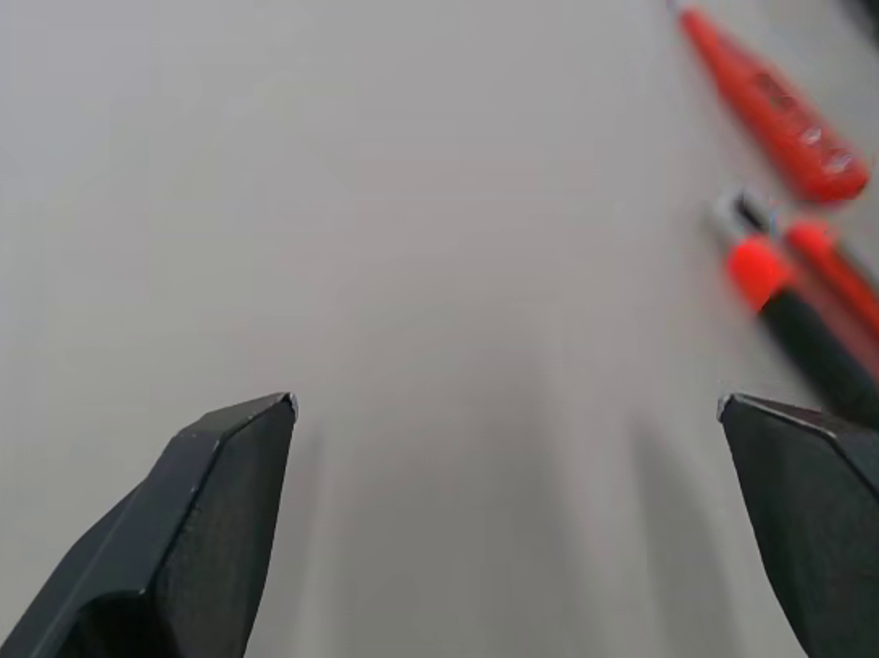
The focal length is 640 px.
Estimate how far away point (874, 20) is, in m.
0.23
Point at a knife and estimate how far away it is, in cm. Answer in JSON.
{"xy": [816, 347], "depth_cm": 15.2}
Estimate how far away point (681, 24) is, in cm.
22.7
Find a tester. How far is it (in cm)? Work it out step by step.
Location: (766, 108)
Edges: (745, 124), (788, 83)
Apparent span = √((788 - 745)² + (124 - 83)²) = 59 px
Physical span ≈ 1.9 cm
Distance from the camera = focal length · physical span / apparent span = 640 · 1.9 / 59 = 20.6 cm
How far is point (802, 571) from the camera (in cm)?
7.9
